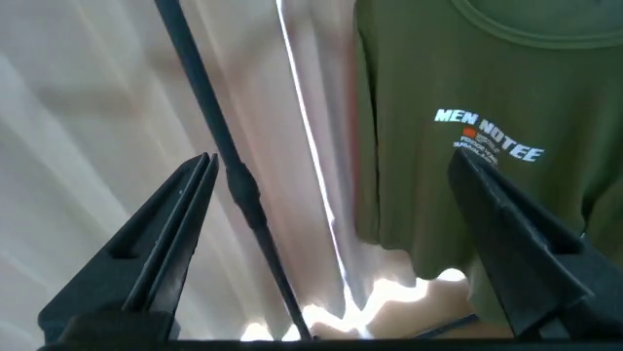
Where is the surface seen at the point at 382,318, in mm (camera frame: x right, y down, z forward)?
(247, 461, 1042)

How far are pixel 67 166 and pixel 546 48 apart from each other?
0.715 m

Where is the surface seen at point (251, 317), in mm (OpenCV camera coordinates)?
(-188, 470, 1072)

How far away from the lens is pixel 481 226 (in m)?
0.129

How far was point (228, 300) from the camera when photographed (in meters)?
0.977

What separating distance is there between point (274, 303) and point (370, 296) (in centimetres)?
33.4

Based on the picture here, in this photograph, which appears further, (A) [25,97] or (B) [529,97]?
(A) [25,97]

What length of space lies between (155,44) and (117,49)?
0.212ft

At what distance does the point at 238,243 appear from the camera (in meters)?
0.802

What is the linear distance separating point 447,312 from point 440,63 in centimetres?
86.0

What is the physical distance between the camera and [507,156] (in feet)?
1.284

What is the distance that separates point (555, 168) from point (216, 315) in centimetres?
95.1

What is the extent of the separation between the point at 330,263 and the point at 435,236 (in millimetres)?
378

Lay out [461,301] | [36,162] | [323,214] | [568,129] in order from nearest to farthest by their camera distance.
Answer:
[568,129] → [36,162] → [323,214] → [461,301]

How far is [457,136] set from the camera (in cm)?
46.6

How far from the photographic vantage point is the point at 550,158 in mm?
353

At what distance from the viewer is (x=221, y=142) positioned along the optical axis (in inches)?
13.57

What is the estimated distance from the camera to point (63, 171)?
0.568 m

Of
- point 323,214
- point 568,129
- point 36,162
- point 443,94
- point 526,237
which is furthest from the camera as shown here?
point 323,214

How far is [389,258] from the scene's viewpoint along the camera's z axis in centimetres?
102.4

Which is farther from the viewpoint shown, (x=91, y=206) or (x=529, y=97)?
(x=91, y=206)

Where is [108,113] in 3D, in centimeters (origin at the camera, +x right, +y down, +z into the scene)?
(-34.2, -11.2, 54.1)

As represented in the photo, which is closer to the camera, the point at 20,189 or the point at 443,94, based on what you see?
the point at 443,94
